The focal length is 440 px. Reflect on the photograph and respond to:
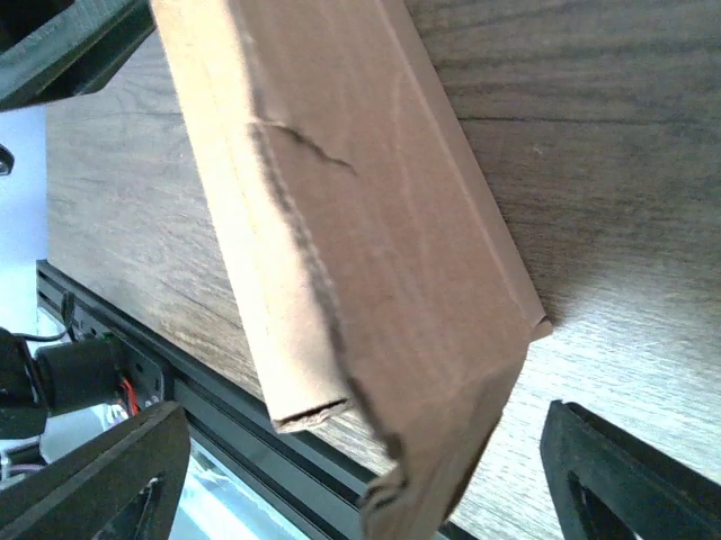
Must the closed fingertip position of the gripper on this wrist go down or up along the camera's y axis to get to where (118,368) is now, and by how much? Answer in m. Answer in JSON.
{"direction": "down", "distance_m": 0.056}

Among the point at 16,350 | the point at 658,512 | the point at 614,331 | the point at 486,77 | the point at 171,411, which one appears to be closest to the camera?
the point at 658,512

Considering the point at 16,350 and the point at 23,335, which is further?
the point at 23,335

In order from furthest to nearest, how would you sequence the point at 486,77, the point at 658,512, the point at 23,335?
the point at 23,335 > the point at 486,77 > the point at 658,512

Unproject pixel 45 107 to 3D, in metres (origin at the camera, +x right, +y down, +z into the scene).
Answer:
(-0.386, -0.201, 0.537)

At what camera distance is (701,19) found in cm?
13.0

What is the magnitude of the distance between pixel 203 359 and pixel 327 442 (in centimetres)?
13.3

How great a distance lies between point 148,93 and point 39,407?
268 millimetres

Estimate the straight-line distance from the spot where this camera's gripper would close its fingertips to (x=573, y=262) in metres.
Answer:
0.105

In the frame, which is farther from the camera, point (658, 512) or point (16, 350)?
point (16, 350)

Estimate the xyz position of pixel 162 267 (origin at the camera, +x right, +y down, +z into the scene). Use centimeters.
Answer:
(-16.3, -0.2, 36.6)

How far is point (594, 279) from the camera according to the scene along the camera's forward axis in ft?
0.504

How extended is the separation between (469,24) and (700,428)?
16.7 cm

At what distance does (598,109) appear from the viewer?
149 mm

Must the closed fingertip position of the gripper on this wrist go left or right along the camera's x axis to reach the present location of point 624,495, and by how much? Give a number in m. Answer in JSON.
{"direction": "right", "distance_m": 0.046}

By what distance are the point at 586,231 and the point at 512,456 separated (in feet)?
0.310

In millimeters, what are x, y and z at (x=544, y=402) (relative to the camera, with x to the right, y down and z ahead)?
(72, 51, 168)

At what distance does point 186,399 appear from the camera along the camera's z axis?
1.153 ft

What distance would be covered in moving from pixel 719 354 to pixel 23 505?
17.2 cm

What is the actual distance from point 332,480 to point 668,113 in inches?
9.13

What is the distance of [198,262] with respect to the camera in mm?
327

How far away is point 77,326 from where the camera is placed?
48.1 centimetres

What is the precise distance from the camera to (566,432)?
8.9 centimetres

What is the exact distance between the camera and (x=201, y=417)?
0.337 m

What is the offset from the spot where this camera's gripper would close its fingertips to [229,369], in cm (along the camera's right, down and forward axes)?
(-9.3, 3.6, 21.5)

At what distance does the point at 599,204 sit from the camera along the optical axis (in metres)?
0.150

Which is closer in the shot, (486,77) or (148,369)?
(486,77)
